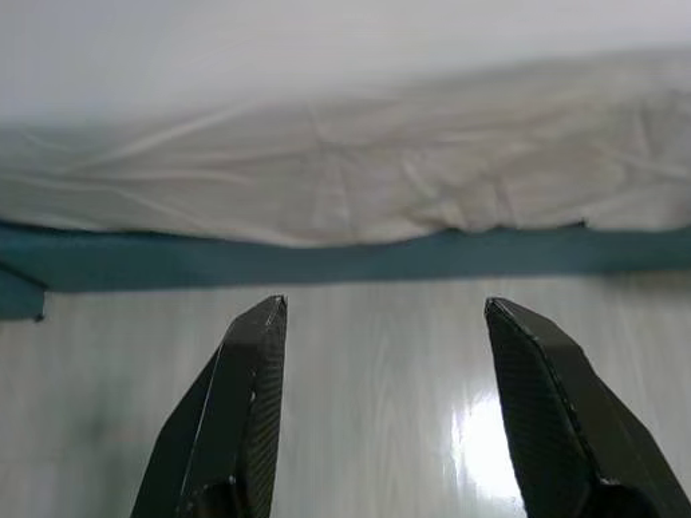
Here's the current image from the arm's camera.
| the spot at pixel x=506, y=143 distance from lens | 43.4 cm |
| the spot at pixel x=319, y=455 range from camera | 72.0 cm |
| sensor-to-spot at pixel x=631, y=359 distance | 74.0 cm |
